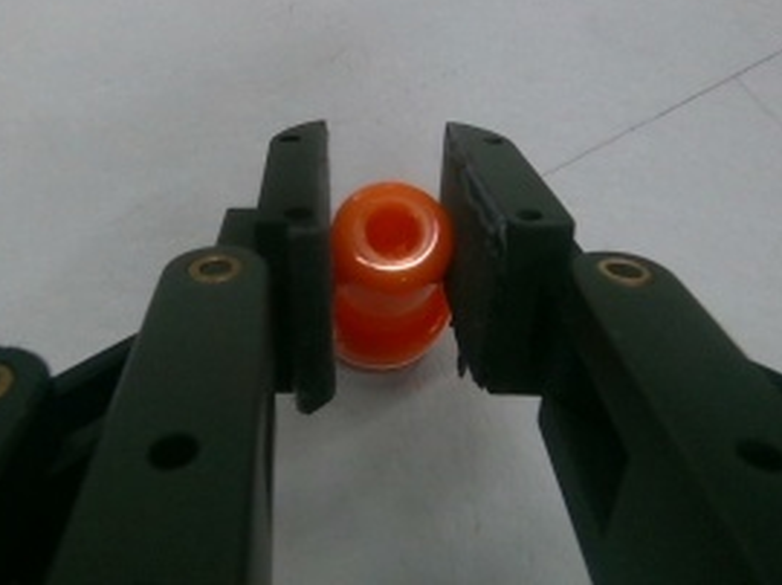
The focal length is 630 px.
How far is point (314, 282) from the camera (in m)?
0.083
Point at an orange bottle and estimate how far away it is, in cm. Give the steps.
Position in the image: (389, 233)
Opposite edges: (391, 183), (391, 369)
Span in pixels = 369 - 183 = 186 px
Physical span ~ 3.2 cm
Distance = focal length * physical span / span in pixels = 630 * 3.2 / 186 = 10.8 cm
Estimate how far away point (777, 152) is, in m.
0.136
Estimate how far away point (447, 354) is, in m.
0.116
